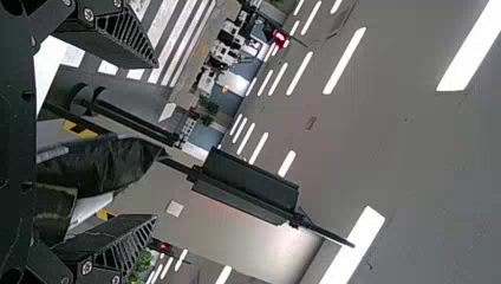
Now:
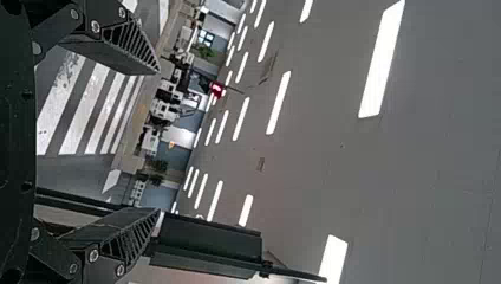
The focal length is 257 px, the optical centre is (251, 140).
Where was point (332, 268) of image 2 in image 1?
[363, 236]
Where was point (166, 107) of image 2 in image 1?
[226, 50]
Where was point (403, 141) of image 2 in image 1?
[486, 125]
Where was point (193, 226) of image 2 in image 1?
[236, 166]
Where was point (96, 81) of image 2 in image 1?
[165, 10]
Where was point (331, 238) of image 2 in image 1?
[368, 209]
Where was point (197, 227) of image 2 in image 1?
[240, 168]
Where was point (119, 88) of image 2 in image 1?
[185, 22]
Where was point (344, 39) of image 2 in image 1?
out of view
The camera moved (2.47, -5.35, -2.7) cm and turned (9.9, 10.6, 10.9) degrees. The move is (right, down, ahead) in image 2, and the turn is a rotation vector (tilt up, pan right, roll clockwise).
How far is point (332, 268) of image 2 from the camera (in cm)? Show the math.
Match in image 1: (363, 236)
Lens distortion: small
Without the rotation = (363, 236) rotated by (-9.9, -10.6, -10.9) degrees = (336, 262)
Disparity in y = 262 - 268 = -6 px, too small to triangulate
Depth ~ 224.5 cm
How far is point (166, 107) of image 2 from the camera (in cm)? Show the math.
Match in image 1: (226, 50)
Lens distortion: small
Without the rotation = (226, 50) rotated by (-9.9, -10.6, -10.9) degrees = (166, 105)
Disparity in y = 105 - 107 = -2 px, too small to triangulate
Depth ~ 951.9 cm
